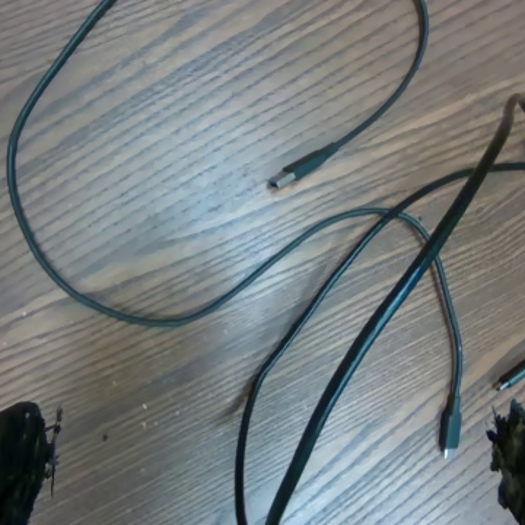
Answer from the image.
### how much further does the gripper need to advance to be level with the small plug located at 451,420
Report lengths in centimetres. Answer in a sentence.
Measured along the approach axis, the fingertips are short of the small plug located at 451,420 by 16.3cm.

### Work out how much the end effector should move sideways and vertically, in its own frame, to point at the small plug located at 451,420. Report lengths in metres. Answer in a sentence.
To line the gripper up with the small plug located at 451,420 in its own frame, it should move 0.113m right and 0.158m down.

